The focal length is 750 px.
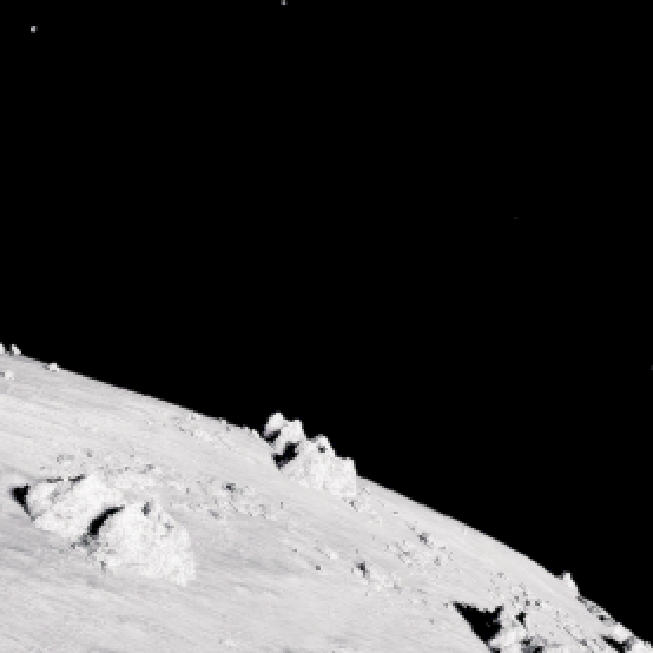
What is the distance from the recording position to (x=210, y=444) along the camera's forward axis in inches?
2087

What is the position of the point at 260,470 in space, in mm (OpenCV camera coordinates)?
(-4692, 10576, 52679)

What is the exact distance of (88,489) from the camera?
2933 centimetres

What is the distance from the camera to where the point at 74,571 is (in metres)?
25.7

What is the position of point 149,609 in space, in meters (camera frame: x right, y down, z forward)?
(-6.31, 10.14, 25.34)

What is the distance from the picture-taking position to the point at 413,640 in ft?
116

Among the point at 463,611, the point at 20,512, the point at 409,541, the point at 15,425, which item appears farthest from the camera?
the point at 409,541

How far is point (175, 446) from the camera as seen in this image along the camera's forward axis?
48.8m

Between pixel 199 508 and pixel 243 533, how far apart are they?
9.47ft

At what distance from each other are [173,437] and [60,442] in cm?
1107

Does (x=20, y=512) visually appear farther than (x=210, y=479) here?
No

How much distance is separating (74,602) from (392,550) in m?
29.8

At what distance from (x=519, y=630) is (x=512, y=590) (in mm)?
17762

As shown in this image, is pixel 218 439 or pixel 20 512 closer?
pixel 20 512

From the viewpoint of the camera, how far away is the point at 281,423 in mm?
61933

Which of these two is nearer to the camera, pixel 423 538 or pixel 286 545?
pixel 286 545

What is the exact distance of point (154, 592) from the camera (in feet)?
88.2

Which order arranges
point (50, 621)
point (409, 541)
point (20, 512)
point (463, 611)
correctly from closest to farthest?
1. point (50, 621)
2. point (20, 512)
3. point (463, 611)
4. point (409, 541)

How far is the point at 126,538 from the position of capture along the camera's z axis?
92.8 ft

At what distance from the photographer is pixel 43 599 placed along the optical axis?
74.1 ft

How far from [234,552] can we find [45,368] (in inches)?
1031

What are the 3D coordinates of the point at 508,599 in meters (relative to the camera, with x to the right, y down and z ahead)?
(13.96, 21.15, 54.57)

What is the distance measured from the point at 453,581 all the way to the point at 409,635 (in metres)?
15.8
